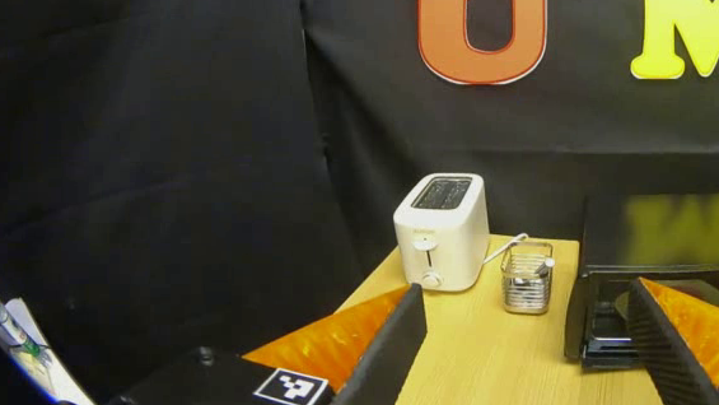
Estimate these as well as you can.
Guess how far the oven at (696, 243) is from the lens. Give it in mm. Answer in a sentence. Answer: It's 331 mm away.
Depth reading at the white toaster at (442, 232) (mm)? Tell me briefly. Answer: About 585 mm from the camera.
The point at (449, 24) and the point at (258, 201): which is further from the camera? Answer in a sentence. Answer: My answer is the point at (258, 201).
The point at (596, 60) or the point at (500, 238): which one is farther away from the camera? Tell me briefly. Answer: Probably the point at (500, 238).
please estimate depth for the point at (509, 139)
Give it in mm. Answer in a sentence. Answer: It's about 755 mm away.
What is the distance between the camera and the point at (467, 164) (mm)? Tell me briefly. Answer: Looks like 820 mm.
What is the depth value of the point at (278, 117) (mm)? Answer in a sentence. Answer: I'd estimate 824 mm.
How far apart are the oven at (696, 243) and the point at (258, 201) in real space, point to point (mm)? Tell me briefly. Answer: Best guess: 764 mm.
